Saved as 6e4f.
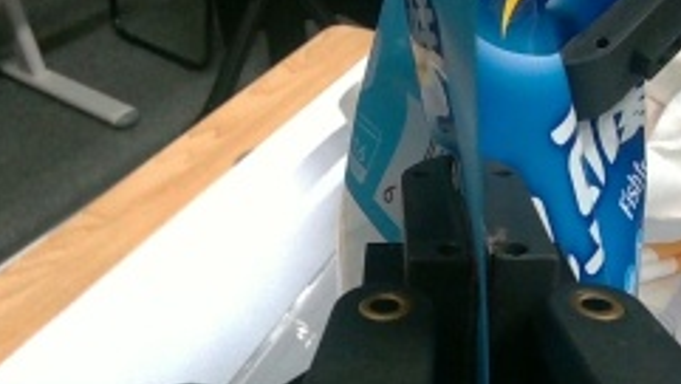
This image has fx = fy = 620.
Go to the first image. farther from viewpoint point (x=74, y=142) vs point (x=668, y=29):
point (x=74, y=142)
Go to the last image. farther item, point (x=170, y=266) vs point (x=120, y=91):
point (x=120, y=91)
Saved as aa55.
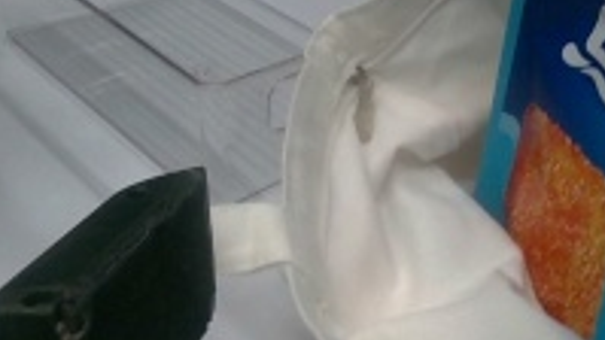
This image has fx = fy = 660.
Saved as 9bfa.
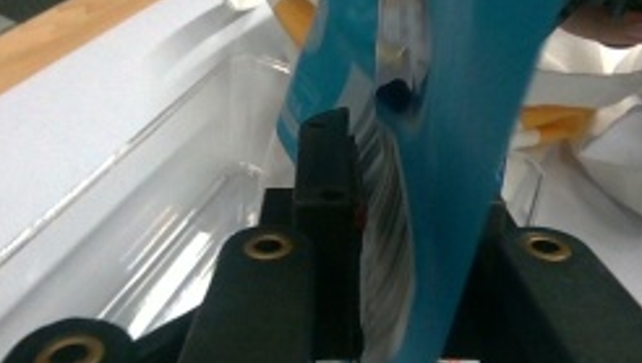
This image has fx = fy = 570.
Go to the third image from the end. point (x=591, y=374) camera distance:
5.9 cm
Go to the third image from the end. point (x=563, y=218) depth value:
14.8 cm
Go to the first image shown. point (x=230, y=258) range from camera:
40.2 cm
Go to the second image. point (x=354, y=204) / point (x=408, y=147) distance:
4.4 cm
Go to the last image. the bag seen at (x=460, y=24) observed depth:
6.7 cm
